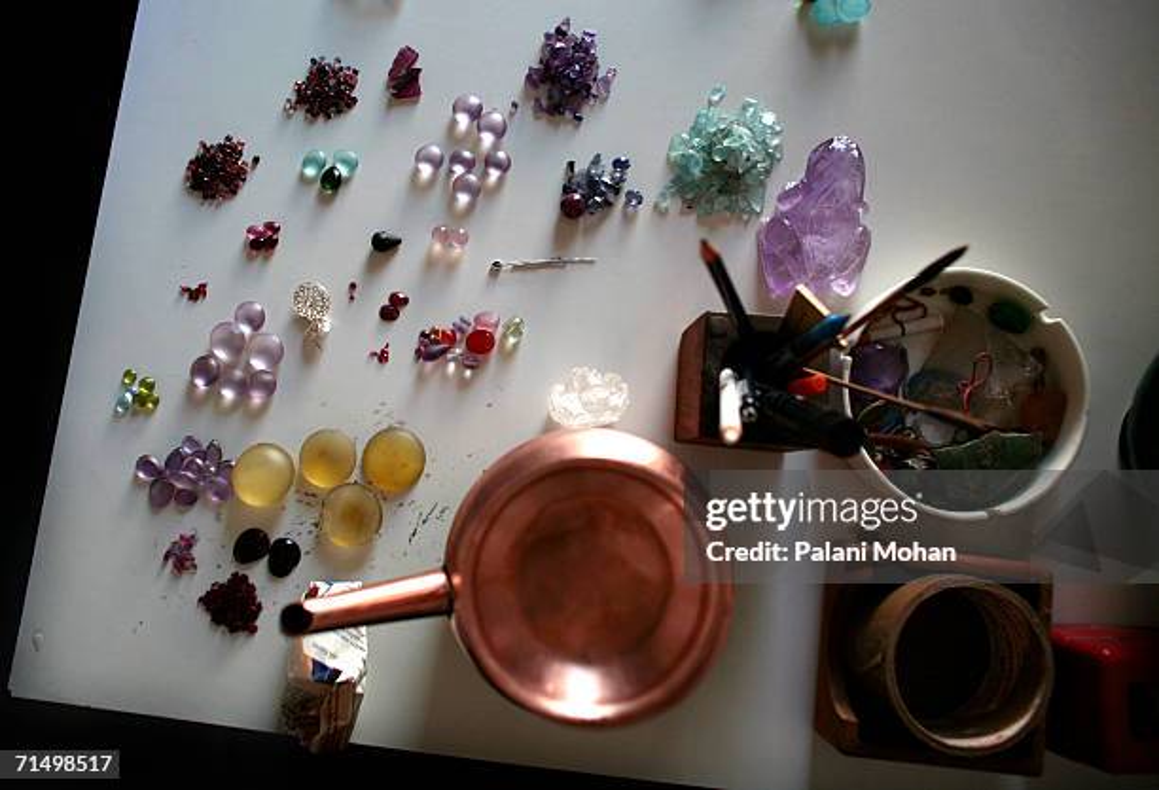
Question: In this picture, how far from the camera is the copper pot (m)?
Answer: Estimated at 0.595 m.

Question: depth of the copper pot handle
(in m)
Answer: Approximately 0.555 m.

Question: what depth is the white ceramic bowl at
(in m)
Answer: Looks like 0.671 m.

